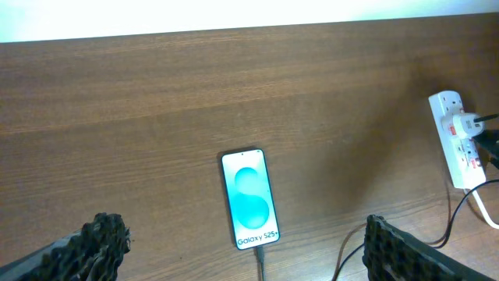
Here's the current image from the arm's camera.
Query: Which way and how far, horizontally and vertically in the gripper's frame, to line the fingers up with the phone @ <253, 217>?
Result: 6 mm to the right, 226 mm down
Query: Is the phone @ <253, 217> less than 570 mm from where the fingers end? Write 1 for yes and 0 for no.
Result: 1
